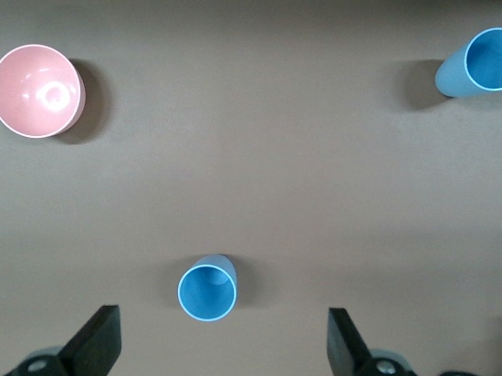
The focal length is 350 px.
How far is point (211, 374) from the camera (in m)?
0.591
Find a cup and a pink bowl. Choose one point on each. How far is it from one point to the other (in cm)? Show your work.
Cup: at (490, 63), depth ≈ 49.2 cm
Pink bowl: at (38, 97), depth ≈ 54.9 cm
Difference across the image ≈ 67.1 cm
Depth difference = 54.9 - 49.2 = 5.7 cm
Distance = √(difference across the image² + depth difference²) = √(67.1² + 5.7²) = 67.3 cm
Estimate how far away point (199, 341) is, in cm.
58.7
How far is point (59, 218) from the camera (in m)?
0.579
